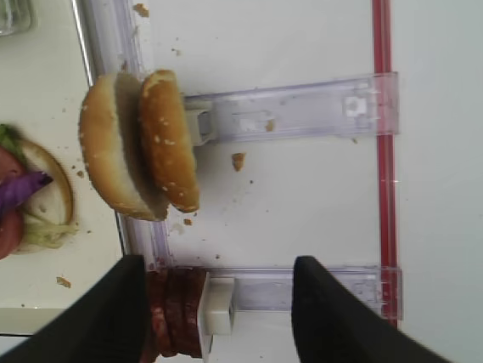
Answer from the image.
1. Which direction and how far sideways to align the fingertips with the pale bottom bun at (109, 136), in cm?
5.4 centimetres to the left
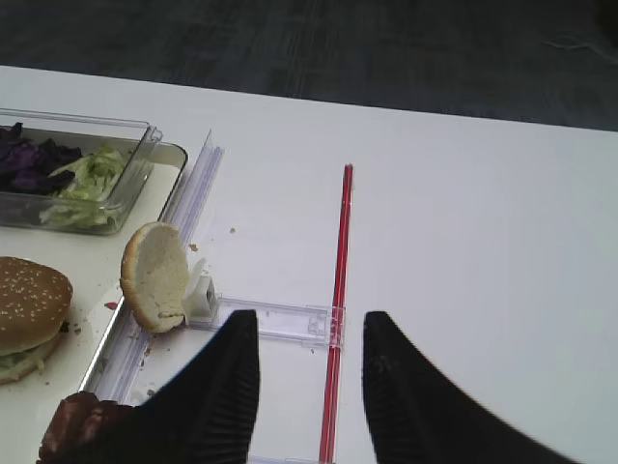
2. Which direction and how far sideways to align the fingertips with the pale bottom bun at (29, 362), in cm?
21.5 centimetres to the left
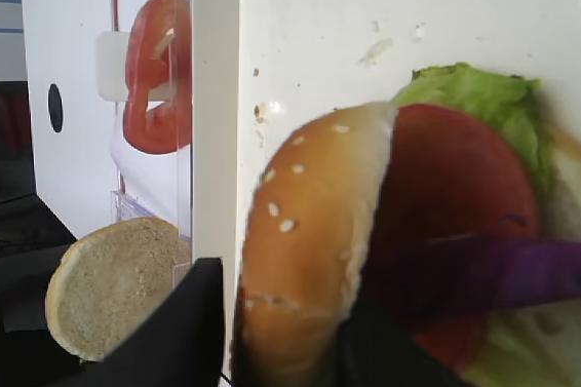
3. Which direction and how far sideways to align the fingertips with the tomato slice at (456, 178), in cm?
4.9 centimetres to the right
